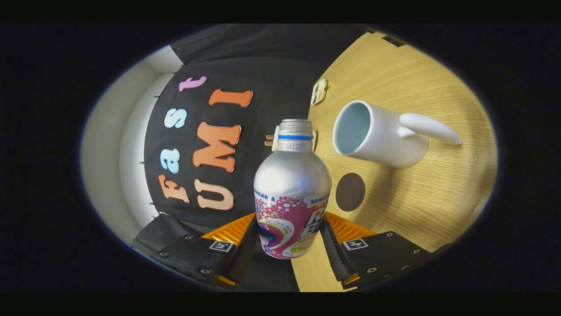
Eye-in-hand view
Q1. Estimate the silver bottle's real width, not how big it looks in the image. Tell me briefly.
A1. Looks like 2.3 inches.

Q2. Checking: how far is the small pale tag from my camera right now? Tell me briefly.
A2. Around 18.3 inches.

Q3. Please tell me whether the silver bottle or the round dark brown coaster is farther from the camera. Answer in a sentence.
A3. The round dark brown coaster is deeper.

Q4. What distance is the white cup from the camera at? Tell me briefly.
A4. Looks like 4.2 inches.

